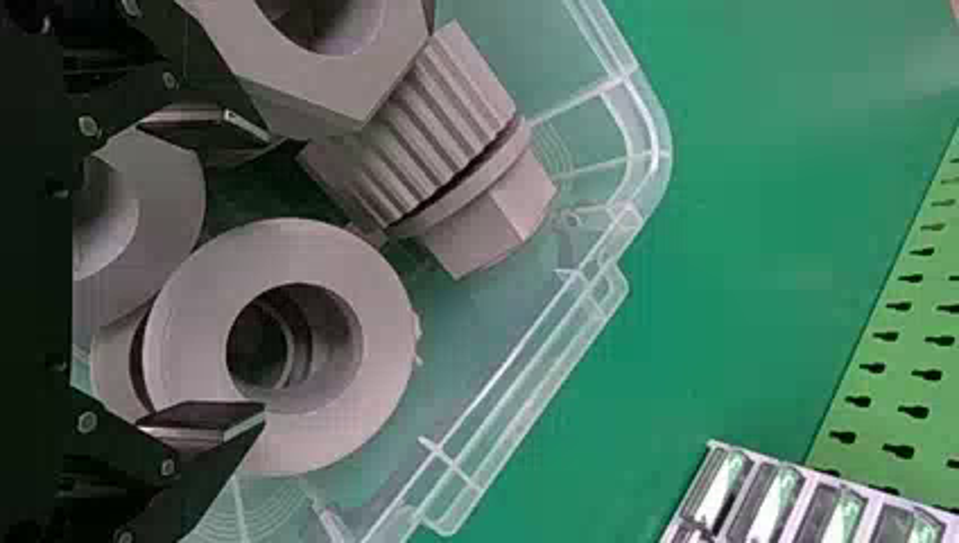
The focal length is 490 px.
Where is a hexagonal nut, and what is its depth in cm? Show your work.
Position in the image: (471, 243)
Opposite edges: (443, 264), (548, 178)
Span in the image = sqrt((548 - 443)^2 + (264 - 178)^2) = 136 px
Real span: about 7.3 cm
Depth = focal length * real span / span in the image = 490 * 7.3 / 136 = 26.3 cm
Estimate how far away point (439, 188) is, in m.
0.235
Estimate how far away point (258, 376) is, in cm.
23.2
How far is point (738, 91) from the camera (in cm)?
49.8
